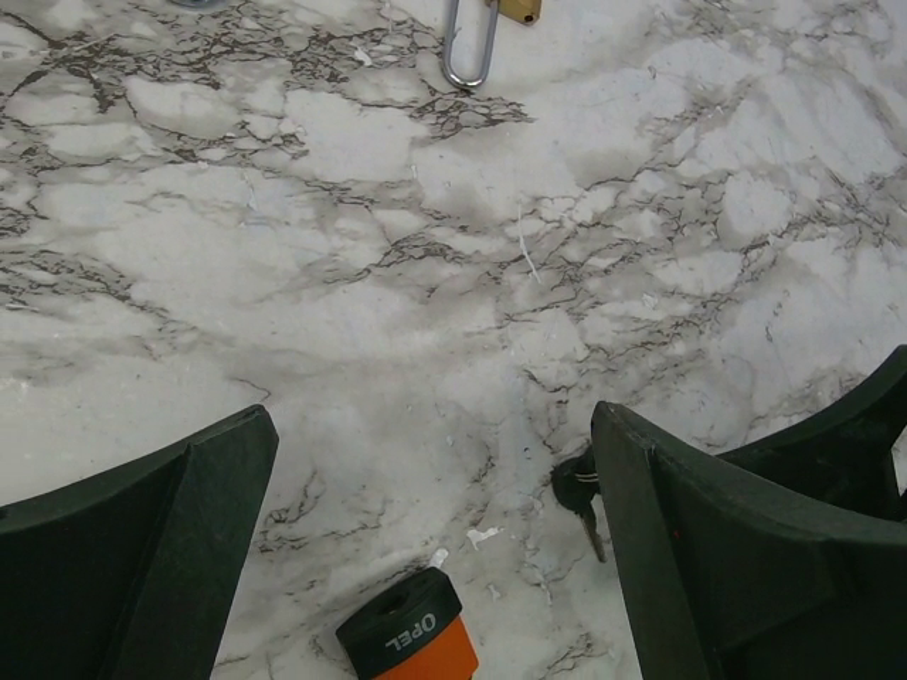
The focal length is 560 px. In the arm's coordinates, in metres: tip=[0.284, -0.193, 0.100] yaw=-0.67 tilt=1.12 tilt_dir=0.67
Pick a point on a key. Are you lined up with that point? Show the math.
Key: pixel (574, 478)
Going straight down, the gripper lands at: (348, 430)
Error right in the picture ~ 0.106 m
Error up in the picture ~ -0.022 m
Picture right, in the arm's axes = (cos(yaw), sin(yaw)) = (cos(-0.67), sin(-0.67)) = (0.784, -0.621)
Picture up, in the arm's axes = (-sin(yaw), cos(yaw)) = (0.621, 0.784)
Move = error right * picture right + error up * picture up = 0.106 * (0.784, -0.621) + (-0.022) * (0.621, 0.784) = (0.069, -0.083) m
Goal = tip + move = (0.284, -0.193) + (0.069, -0.083) = (0.353, -0.276) m
Length of the move = sqrt(0.069**2 + (-0.083)**2) = 0.108 m
Lined up (within 0.02 m)? 0.108 >= 0.02, so no
